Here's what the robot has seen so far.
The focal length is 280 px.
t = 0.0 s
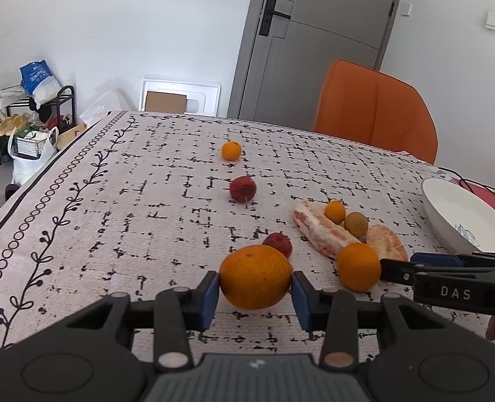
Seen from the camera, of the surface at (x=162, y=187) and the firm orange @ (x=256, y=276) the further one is the surface at (x=162, y=187).
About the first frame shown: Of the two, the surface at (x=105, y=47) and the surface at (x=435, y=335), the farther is the surface at (x=105, y=47).
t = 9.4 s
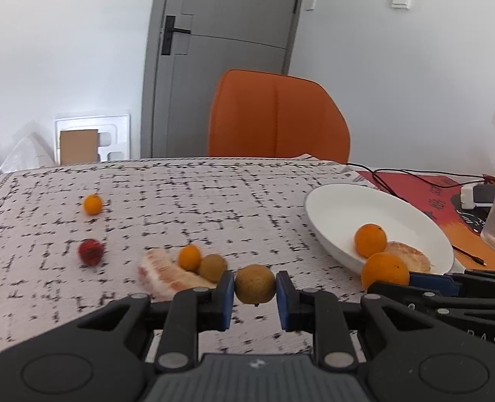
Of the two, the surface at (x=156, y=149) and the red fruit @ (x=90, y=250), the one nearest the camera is the red fruit @ (x=90, y=250).
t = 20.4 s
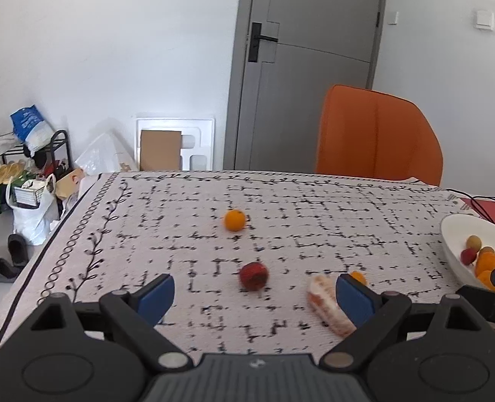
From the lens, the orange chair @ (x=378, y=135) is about seventy-eight centimetres away.
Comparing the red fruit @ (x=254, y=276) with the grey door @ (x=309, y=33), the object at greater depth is the grey door.
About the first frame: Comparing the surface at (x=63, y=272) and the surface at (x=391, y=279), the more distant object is the surface at (x=391, y=279).
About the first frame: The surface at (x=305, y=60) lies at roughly one hundred fifty-one centimetres from the camera.
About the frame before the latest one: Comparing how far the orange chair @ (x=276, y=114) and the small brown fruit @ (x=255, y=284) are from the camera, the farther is the orange chair.
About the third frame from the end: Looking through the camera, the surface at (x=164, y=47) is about one hundred forty-one centimetres away.
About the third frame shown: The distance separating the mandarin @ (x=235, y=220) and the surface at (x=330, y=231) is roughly twelve centimetres.
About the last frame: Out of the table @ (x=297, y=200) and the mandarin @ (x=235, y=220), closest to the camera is the mandarin.
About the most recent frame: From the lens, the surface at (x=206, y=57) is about one hundred forty-two centimetres away.
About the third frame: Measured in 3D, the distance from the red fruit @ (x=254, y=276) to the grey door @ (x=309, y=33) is one hundred sixty centimetres.
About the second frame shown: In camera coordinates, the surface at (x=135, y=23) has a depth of one hundred twenty-four centimetres.
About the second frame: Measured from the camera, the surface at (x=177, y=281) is twenty-two centimetres away.
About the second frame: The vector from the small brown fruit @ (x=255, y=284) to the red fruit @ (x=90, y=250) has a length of seventeen centimetres.
